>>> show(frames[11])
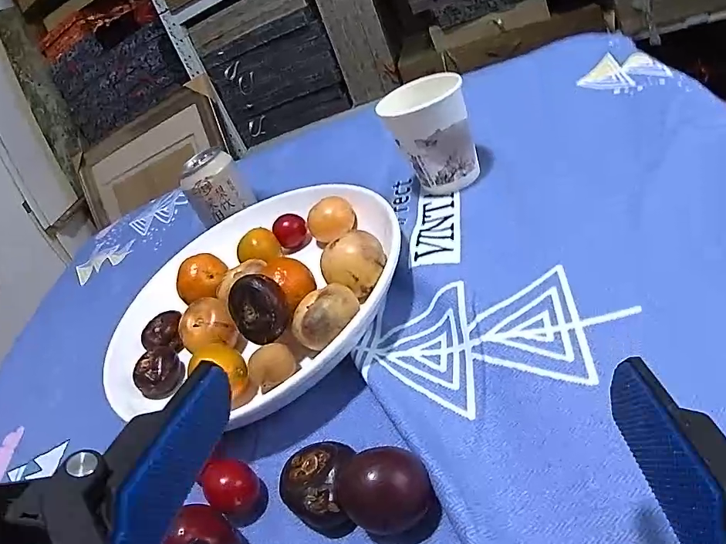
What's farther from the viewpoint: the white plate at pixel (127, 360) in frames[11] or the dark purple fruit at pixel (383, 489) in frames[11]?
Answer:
white plate
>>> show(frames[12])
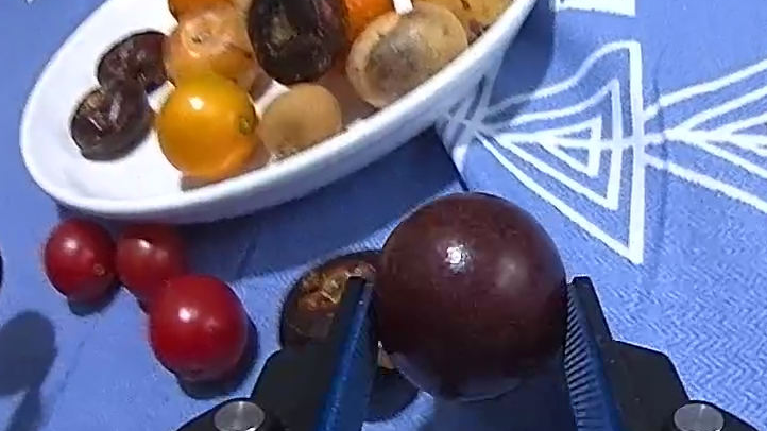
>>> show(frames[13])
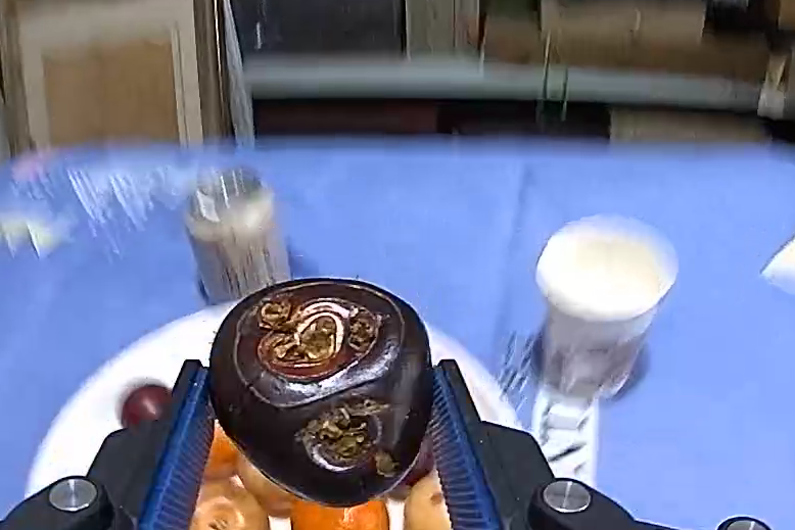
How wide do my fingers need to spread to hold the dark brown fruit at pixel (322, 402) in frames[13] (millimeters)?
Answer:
41
